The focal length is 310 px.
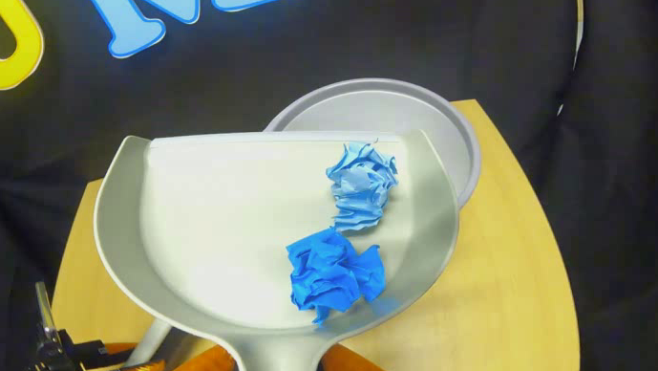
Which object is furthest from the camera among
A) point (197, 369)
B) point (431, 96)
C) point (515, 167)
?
point (515, 167)

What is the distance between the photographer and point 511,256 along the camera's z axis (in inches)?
16.67

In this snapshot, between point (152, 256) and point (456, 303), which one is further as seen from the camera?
point (456, 303)

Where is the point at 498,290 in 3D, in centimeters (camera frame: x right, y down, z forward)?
(27.0, 17.2, 39.5)

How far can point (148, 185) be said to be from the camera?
0.17 metres

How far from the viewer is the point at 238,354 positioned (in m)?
0.09

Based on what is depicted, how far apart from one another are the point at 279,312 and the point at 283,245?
43mm

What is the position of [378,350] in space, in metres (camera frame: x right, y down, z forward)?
(0.081, 0.260, 0.372)

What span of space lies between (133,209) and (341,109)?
0.28m

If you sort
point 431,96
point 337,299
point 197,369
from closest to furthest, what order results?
point 197,369 → point 337,299 → point 431,96

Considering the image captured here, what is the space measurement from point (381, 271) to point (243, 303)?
76 millimetres

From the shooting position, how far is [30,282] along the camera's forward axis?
0.63 metres

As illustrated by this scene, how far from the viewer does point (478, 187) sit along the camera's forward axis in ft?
1.67

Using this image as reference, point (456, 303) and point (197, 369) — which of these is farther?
point (456, 303)

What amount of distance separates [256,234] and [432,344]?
35.4 cm

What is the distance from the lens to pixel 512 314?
14.48 inches

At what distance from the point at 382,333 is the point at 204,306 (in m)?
0.33

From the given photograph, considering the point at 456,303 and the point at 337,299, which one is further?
the point at 456,303

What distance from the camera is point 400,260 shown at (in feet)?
0.55

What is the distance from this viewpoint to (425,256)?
15.5cm

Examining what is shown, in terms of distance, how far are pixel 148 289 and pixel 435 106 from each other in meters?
0.34

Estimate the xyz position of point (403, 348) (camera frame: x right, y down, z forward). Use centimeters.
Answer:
(11.6, 25.5, 36.8)

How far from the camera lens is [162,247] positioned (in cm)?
15.4
